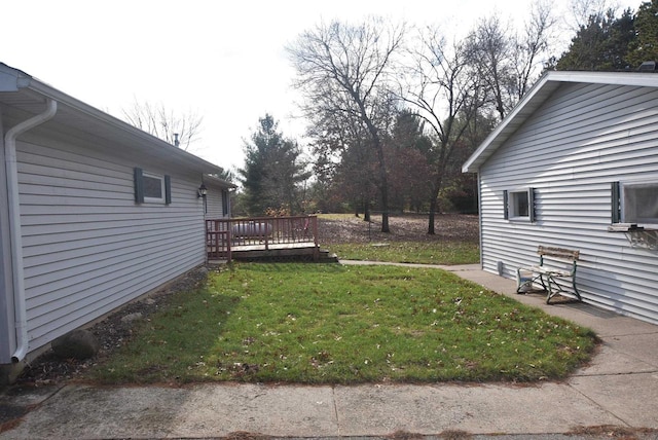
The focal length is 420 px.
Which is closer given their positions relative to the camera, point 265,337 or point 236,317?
point 265,337

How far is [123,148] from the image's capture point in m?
6.82

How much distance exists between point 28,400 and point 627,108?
781cm

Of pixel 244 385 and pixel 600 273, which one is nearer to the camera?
pixel 244 385

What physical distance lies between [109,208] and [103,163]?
2.17ft

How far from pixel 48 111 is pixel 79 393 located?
262 centimetres

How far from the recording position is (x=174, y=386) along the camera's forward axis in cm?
378

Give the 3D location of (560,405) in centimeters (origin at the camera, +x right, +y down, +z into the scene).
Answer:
(189, 152, 341)

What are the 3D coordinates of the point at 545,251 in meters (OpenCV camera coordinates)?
(4.09, 0.59, 7.89)

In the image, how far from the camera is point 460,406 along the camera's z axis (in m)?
3.40

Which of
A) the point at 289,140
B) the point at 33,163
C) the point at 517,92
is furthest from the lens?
the point at 289,140

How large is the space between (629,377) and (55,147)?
21.6 feet

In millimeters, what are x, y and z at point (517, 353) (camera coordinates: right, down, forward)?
(2032, 1434, 4500)

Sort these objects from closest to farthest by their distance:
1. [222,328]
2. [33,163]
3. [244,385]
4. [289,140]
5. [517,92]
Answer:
[244,385]
[33,163]
[222,328]
[517,92]
[289,140]

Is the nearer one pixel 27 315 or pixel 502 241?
pixel 27 315

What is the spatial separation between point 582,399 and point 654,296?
3.07m

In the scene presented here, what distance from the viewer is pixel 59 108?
4.24 m

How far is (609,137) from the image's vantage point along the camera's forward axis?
20.7 ft

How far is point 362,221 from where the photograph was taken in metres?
27.6

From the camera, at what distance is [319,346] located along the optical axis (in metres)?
4.72

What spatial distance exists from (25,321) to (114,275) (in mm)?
2281

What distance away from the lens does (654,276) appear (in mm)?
5566

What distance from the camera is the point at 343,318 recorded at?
6.05 m
